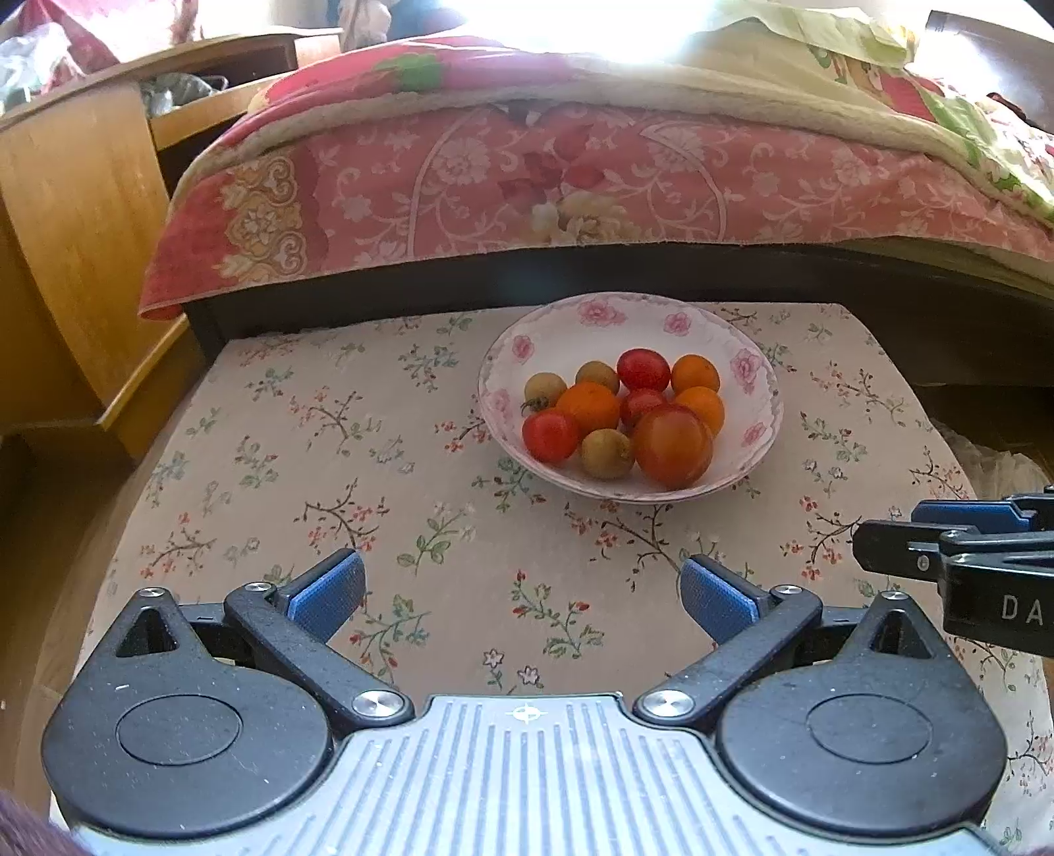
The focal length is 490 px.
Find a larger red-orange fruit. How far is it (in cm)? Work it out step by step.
Location: (672, 445)
Edge pixels: (642, 416), (701, 475)
Apparent size = √((701 - 642)² + (475 - 416)²) = 83 px
Real size ≈ 4.2 cm
Depth = focal length × real size / apparent size = 490 × 4.2 / 83 = 24.8 cm
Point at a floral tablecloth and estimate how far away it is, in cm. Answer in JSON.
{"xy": [330, 428], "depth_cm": 31.2}
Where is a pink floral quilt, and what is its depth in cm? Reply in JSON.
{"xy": [527, 178], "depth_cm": 33.0}
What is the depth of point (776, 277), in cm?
36.8
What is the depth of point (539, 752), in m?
0.053
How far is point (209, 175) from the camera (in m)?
0.322
